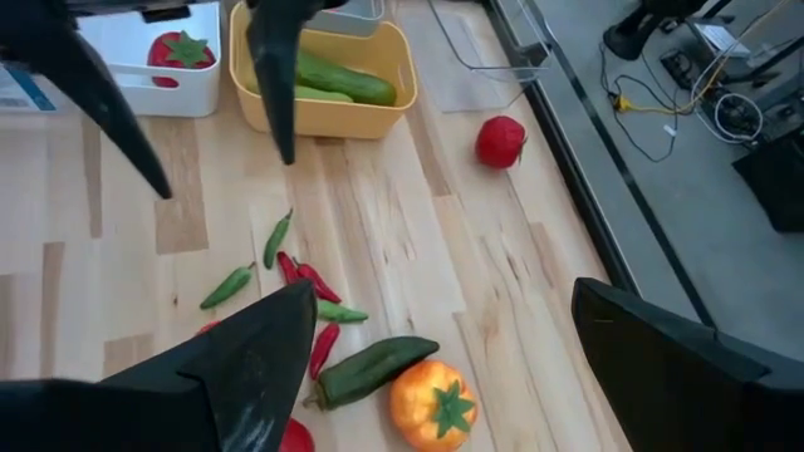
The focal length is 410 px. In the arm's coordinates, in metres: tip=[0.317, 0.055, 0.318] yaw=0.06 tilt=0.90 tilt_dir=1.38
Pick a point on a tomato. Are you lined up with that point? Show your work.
Tomato: pixel (182, 52)
Going straight down, the gripper lands at: (321, 402)
Gap right in the image ≈ -0.184 m
Gap up in the image ≈ 0.324 m
Image right, in the arm's axes = (cos(yaw), sin(yaw)) = (cos(0.06), sin(0.06)) = (0.998, 0.060)
Image up, in the arm's axes = (-sin(yaw), cos(yaw)) = (-0.060, 0.998)
Move = gap right · image right + gap up · image up = -0.184 · (0.998, 0.060) + 0.324 · (-0.060, 0.998) = (-0.203, 0.312) m
New position = tip + move = (0.317, 0.055) + (-0.203, 0.312) = (0.114, 0.367) m
Distance to move = √((-0.203)² + 0.312²) = 0.372 m
Lined up (within 0.02 m)? 0.372 ≥ 0.02, so no
